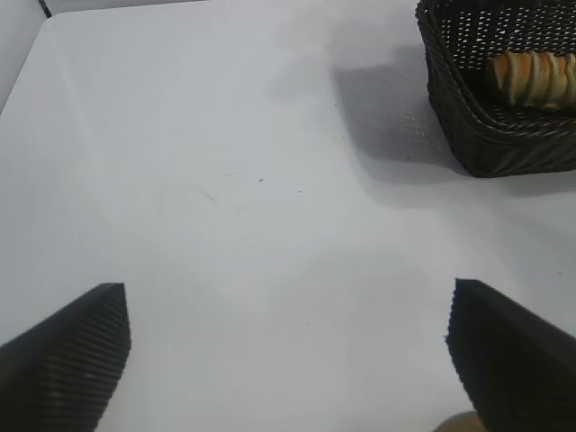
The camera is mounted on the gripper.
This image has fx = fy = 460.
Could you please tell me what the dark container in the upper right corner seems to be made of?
It seems to be made of woven wicker or a similar plastic weave.

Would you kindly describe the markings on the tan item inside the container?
Alternating light and darker brown bands

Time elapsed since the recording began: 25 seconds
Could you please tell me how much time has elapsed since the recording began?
25 seconds

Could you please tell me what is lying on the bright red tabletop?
The tabletop is actually white rather than red, and a dark container sits on it at the upper right.

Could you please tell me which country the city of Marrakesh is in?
Marrakesh is in Morocco.

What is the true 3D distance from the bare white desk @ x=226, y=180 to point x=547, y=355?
Roughly 0.420 meters.

